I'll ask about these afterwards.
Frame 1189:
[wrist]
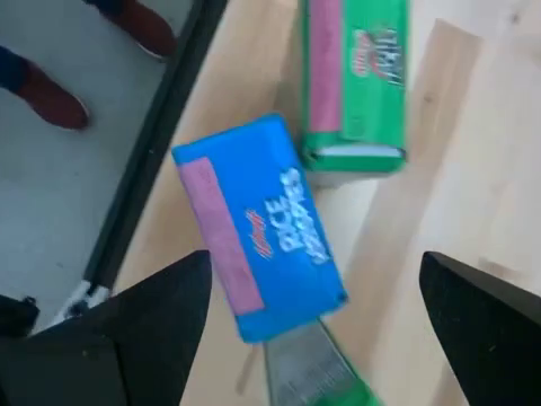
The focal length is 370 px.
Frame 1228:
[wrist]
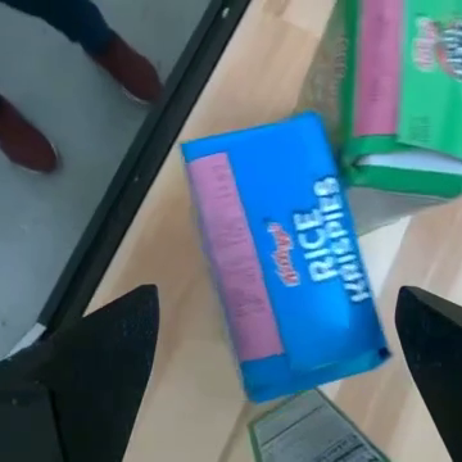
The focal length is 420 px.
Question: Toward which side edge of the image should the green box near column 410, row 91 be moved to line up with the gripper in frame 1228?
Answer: left

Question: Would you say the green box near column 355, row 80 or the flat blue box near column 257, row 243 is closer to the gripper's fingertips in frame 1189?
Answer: flat blue box

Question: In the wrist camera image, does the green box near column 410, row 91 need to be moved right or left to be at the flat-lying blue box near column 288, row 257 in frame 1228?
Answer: left

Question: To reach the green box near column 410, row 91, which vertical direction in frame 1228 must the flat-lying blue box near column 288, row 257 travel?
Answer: up

